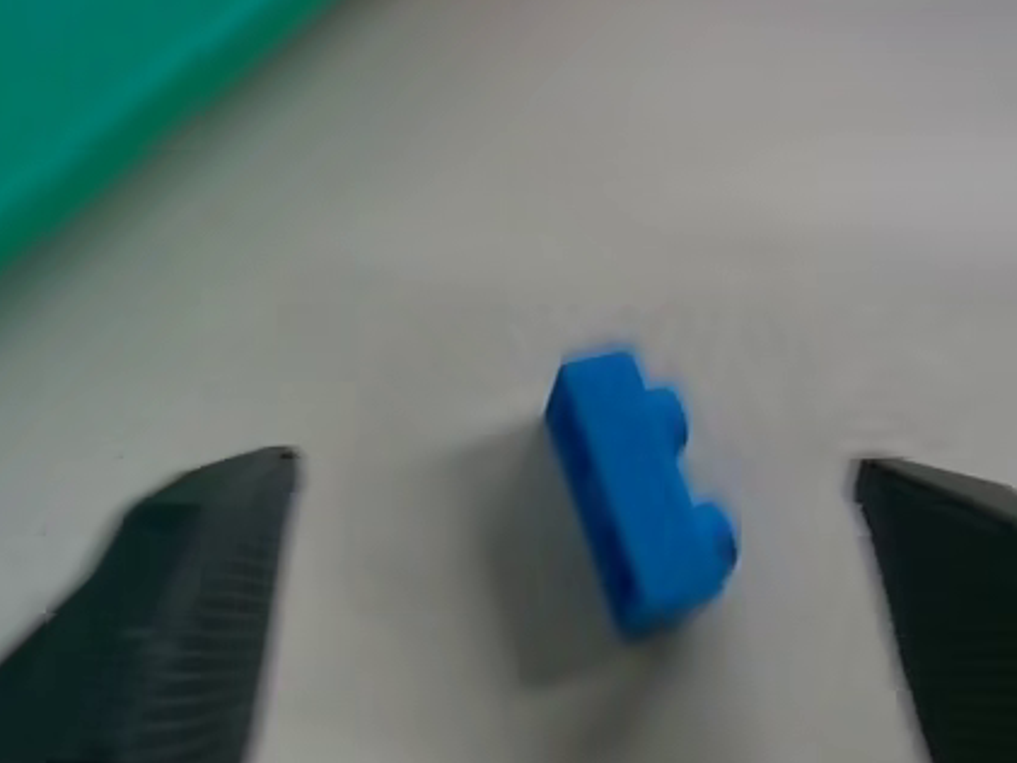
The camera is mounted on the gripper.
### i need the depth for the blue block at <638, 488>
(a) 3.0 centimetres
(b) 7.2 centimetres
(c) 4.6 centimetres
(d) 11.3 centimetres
d

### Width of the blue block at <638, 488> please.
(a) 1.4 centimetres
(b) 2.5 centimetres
a

